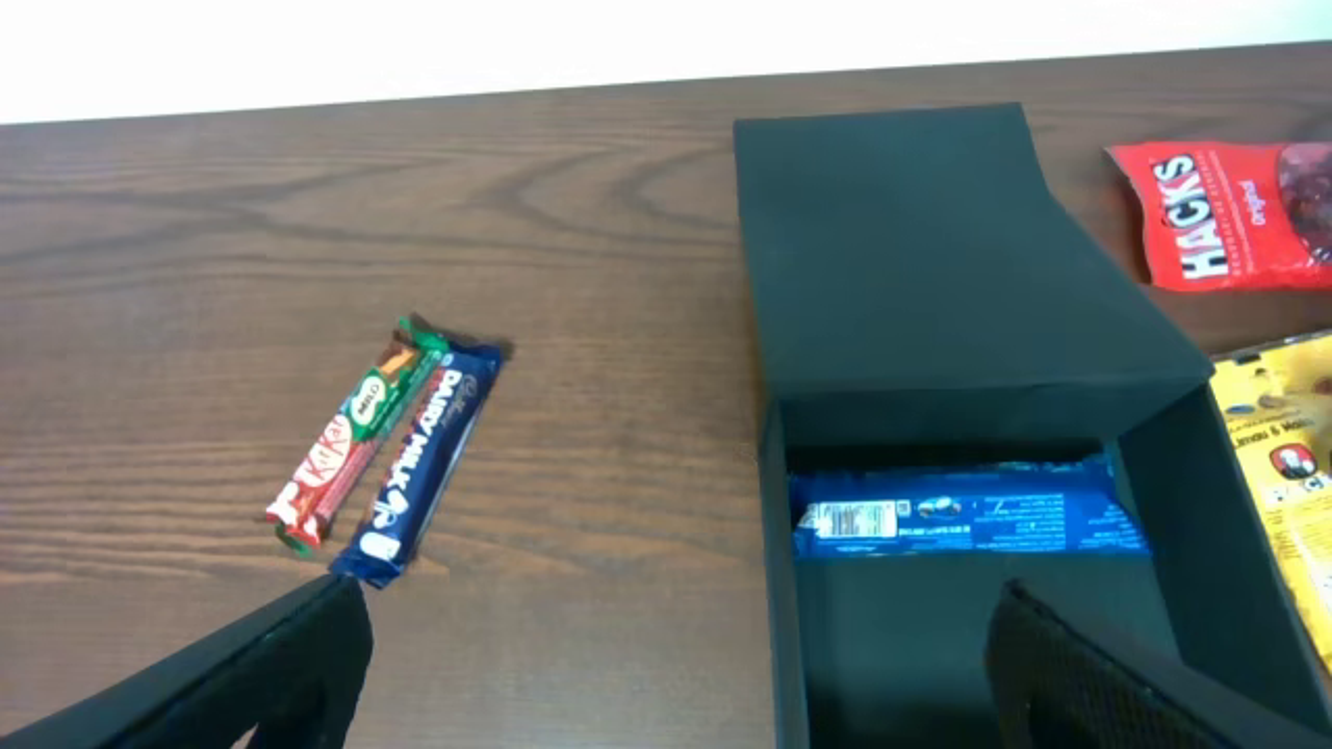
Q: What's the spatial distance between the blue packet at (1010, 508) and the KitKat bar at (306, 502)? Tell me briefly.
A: My estimate is 0.363 m.
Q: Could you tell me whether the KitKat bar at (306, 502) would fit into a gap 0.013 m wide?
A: No
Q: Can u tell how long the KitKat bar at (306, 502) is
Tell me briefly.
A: Around 0.139 m long.
